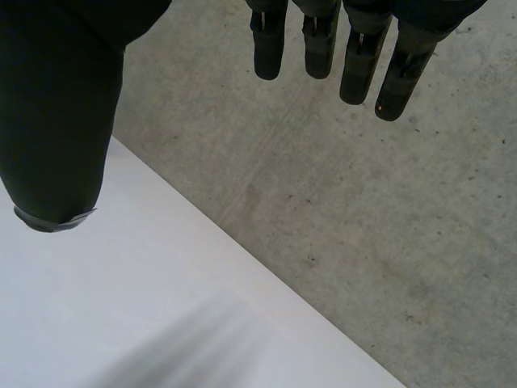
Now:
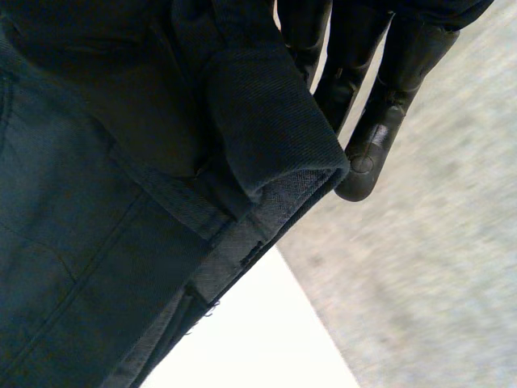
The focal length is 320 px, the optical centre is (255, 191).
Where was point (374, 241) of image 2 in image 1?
[363, 218]
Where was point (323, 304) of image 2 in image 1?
[333, 305]
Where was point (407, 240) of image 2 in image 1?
[395, 206]
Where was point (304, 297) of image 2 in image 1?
[310, 306]
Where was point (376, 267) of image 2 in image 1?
[374, 244]
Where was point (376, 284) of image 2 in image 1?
[380, 263]
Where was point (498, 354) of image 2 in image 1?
out of view
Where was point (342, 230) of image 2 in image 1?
[327, 219]
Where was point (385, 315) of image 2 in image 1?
[401, 291]
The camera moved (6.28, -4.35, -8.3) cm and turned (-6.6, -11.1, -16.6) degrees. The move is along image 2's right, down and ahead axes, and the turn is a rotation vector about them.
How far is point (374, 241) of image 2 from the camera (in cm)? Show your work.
Match in image 1: (363, 218)
Lens distortion: small
With the camera's turn undone = (363, 218) rotated by (6.6, 11.1, 16.6) degrees = (427, 224)
Disparity in x = 427 − 374 = 53 px
Pixels from centre = 427 − 255 = 172 px
Depth = (focal length × move right − pixels from centre × move ahead) / disparity = (320 × 6.28 − 172 × (-8.3)) / 53 = (2009.6 − (-1427.6)) / 53 = 3437.2 / 53 = 64.9 cm
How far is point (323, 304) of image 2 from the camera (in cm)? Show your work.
Match in image 1: (333, 305)
Lens distortion: small
With the camera's turn undone = (333, 305) rotated by (6.6, 11.1, 16.6) degrees = (365, 297)
Disparity in x = 365 − 323 = 42 px
Pixels from centre = 365 − 255 = 110 px
Depth = (focal length × move right − pixels from centre × move ahead) / disparity = (320 × 6.28 − 110 × (-8.3)) / 42 = (2009.6 − (-913)) / 42 = 2922.6 / 42 = 69.6 cm
